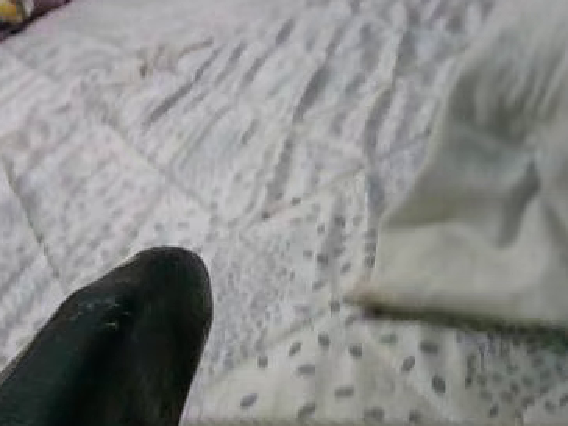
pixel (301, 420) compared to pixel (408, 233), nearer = pixel (301, 420)
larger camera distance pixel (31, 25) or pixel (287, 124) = pixel (31, 25)
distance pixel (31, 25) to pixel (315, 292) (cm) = 94.3
